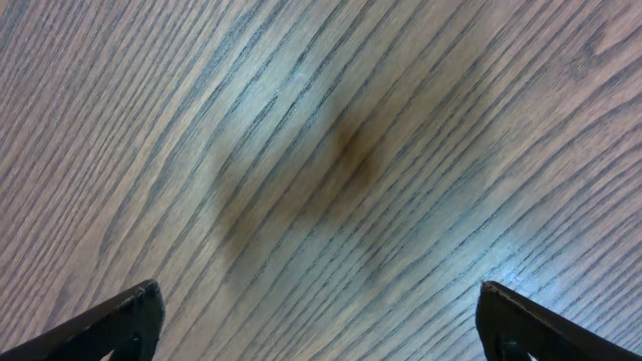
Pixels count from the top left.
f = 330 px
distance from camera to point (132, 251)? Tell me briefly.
6.6 in from the camera.

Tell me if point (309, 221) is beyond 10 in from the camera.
no

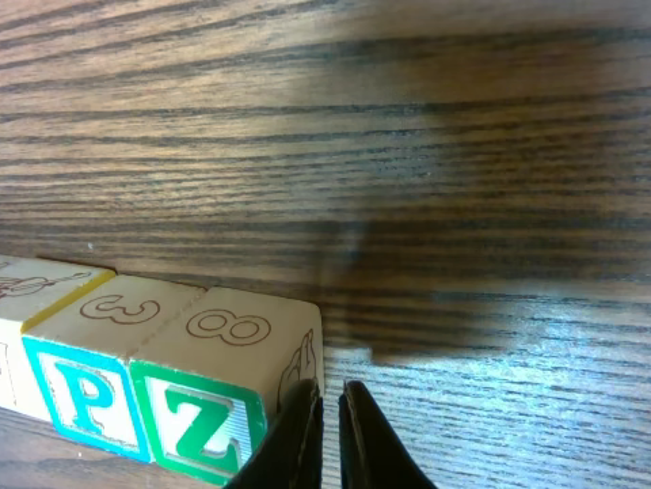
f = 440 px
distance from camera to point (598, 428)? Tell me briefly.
3.6 in from the camera.

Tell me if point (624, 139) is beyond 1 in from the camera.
yes

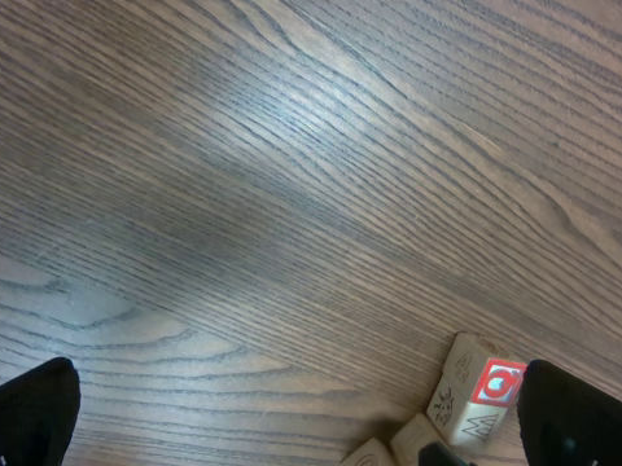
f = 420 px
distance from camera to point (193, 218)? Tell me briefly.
8.1 in from the camera.

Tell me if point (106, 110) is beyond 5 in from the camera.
yes

